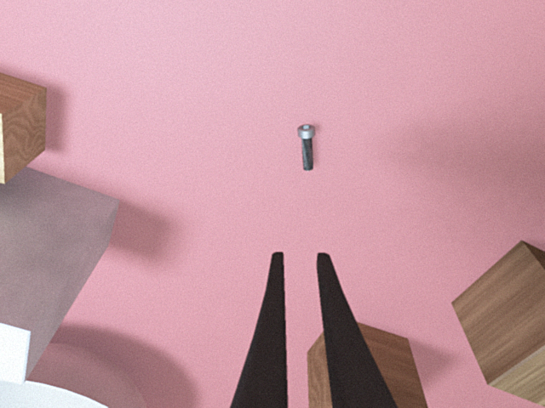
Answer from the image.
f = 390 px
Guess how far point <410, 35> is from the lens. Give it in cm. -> 18.3
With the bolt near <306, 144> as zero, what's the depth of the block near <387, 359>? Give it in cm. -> 6.5
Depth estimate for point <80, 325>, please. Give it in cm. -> 30.8
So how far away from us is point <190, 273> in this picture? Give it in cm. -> 27.3
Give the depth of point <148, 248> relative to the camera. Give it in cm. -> 26.2
